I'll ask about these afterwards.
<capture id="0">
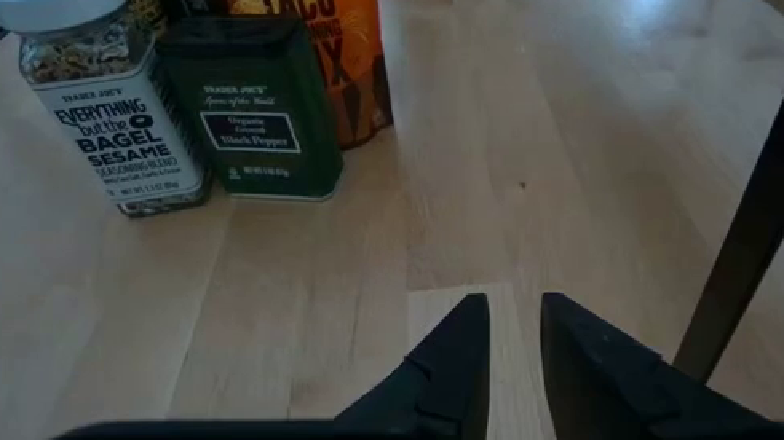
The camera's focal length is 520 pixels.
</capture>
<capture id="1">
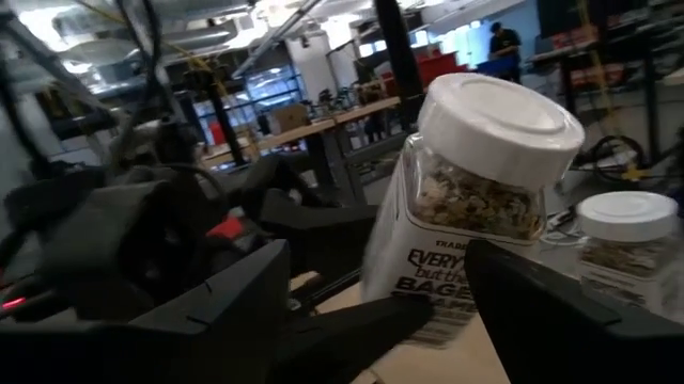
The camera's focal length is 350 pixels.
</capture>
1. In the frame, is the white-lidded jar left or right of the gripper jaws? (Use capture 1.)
right
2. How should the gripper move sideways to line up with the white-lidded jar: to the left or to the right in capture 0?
left
